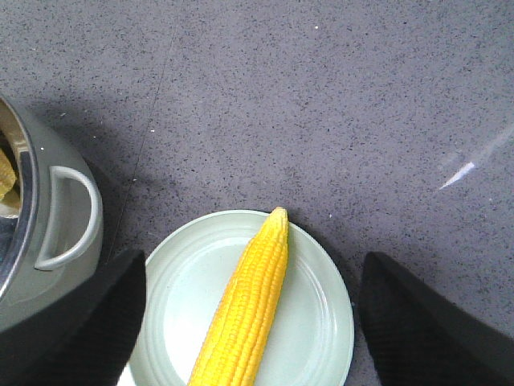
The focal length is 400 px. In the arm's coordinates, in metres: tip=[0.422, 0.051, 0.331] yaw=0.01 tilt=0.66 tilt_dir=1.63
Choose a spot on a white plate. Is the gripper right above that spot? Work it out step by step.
White plate: pixel (309, 347)
Going straight down, the gripper lands at: (260, 290)
Offset right in the picture ~ 0.043 m
Offset up in the picture ~ -0.046 m
Picture right, in the arm's axes = (cos(yaw), sin(yaw)) = (cos(0.01), sin(0.01)) = (1.000, 0.010)
Picture up, in the arm's axes = (-sin(yaw), cos(yaw)) = (-0.010, 1.000)
Move = offset right * picture right + offset up * picture up = 0.043 * (1.000, 0.010) + (-0.046) * (-0.010, 1.000) = (0.043, -0.046) m
Goal = tip + move = (0.422, 0.051) + (0.043, -0.046) = (0.465, 0.005) m
Distance to move = sqrt(0.043**2 + (-0.046)**2) = 0.063 m
Lined up (within 0.02 m)? 0.063 >= 0.02, so no
